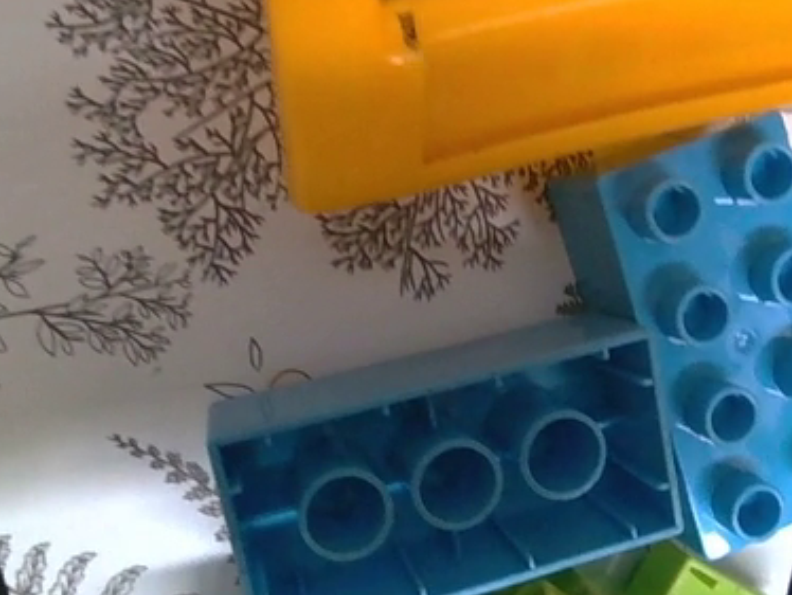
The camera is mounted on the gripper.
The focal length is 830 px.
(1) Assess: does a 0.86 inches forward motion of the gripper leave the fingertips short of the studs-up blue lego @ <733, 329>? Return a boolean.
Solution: True
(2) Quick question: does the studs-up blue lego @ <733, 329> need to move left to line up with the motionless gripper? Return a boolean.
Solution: True
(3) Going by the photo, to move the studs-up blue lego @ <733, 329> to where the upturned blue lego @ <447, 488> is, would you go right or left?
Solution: left
